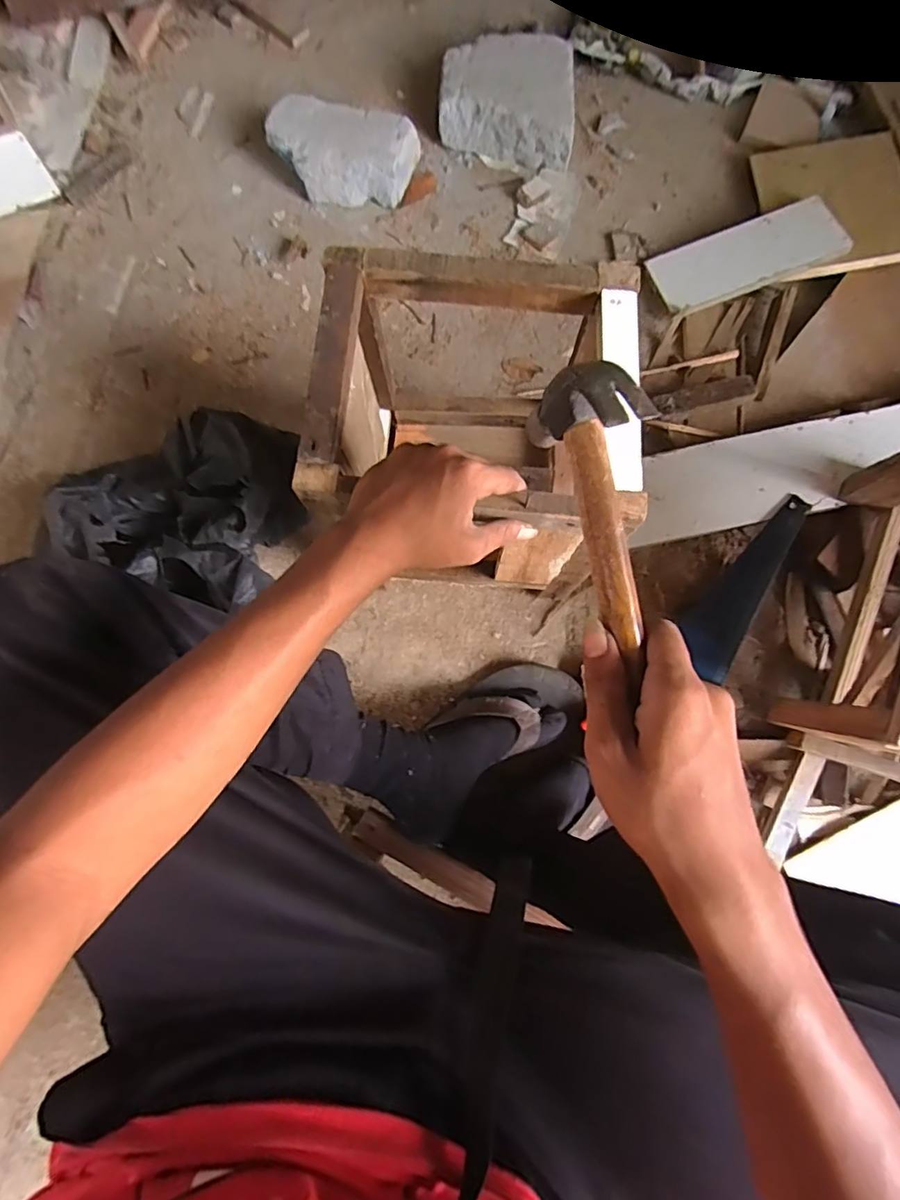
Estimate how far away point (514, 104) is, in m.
0.81
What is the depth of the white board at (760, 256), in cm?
80.7
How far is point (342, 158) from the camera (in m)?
0.80
